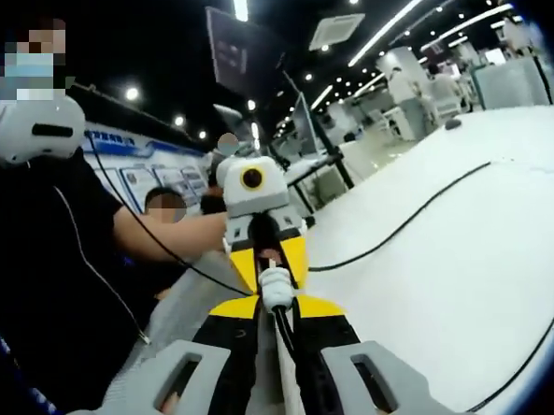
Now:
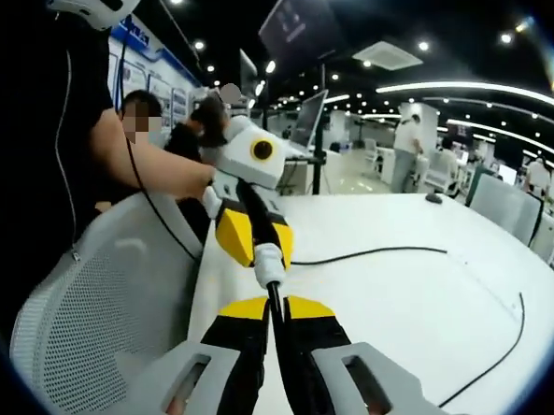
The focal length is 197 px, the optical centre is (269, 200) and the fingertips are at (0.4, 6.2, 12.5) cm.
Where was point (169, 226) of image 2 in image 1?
[231, 287]
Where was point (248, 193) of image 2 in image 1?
[261, 223]
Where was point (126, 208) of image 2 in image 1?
[183, 289]
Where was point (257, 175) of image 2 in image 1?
[265, 201]
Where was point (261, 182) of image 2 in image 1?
[273, 205]
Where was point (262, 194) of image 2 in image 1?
[276, 216]
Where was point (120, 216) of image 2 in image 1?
[179, 297]
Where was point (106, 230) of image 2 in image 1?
[172, 313]
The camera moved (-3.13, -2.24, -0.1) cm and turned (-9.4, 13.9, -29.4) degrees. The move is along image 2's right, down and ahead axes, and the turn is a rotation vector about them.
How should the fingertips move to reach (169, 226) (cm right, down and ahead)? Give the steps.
Same point in image 1: (231, 287)
Lens distortion: too large to triangulate
Estimated depth ~ 32.1 cm
Right of the camera ~ -17.9 cm
Down from the camera ~ 4.8 cm
From the fingertips = (right, down, depth) - fingertips = (-17.9, 4.8, 32.1) - (0.4, 6.2, 12.5) = (-18.3, -1.4, 19.6) cm
If I closed now, would that point be between the fingertips? no
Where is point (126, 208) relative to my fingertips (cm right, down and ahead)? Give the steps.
Same point in image 1: (183, 289)
Lens distortion: too large to triangulate
Estimated depth ~ 24.0 cm
Right of the camera ~ -21.4 cm
Down from the camera ~ 1.3 cm
From the fingertips = (right, down, depth) - fingertips = (-21.4, 1.3, 24.0) - (0.4, 6.2, 12.5) = (-21.8, -4.9, 11.5) cm
If I closed now, would that point be between the fingertips? no
